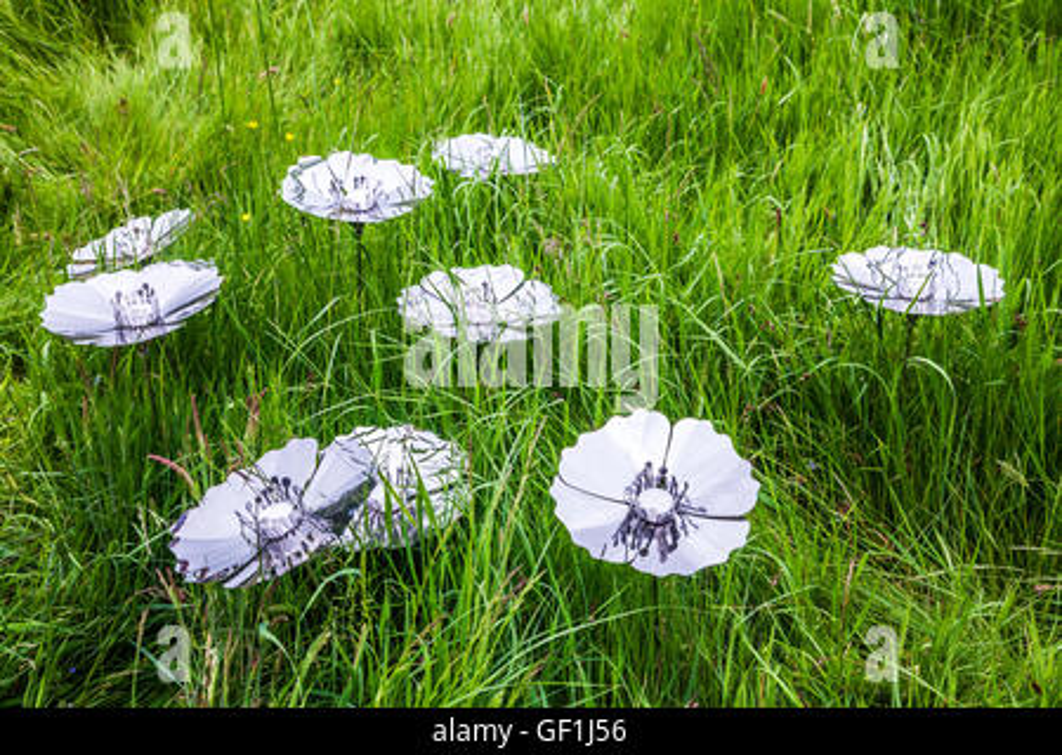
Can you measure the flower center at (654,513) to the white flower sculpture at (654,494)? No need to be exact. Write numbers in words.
Four centimetres.

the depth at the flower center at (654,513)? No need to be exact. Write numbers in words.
One hundred ninety-five centimetres.

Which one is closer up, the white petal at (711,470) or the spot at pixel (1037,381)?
The white petal at (711,470).

